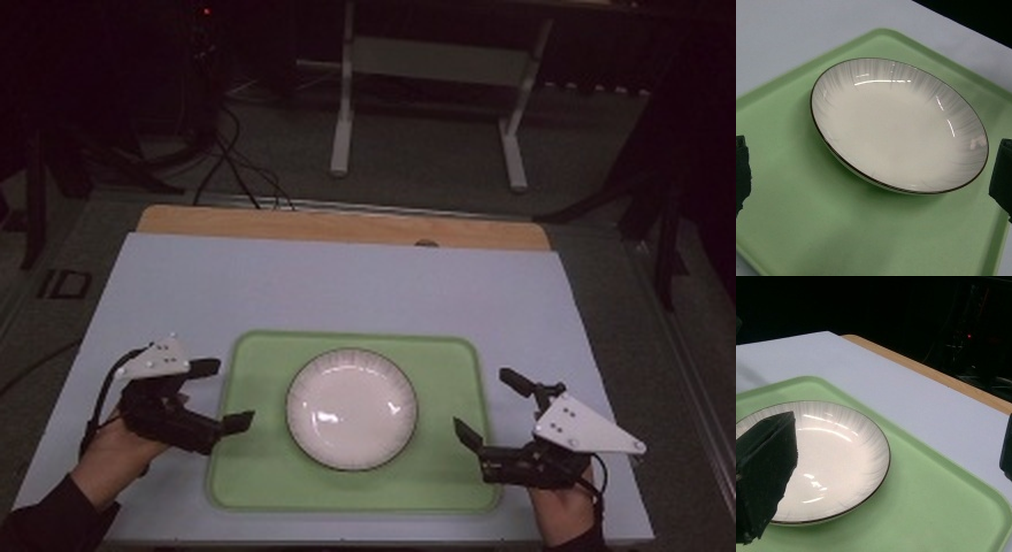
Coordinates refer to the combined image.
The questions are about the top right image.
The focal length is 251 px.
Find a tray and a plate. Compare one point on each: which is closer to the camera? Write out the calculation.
Tray: pixel (833, 229), depth ≈ 19.2 cm
Plate: pixel (896, 123), depth ≈ 27.4 cm
Comparison: 19.2 < 27.4
Closer: tray
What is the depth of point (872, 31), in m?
0.393
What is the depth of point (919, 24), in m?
0.481
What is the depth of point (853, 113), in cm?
26.9
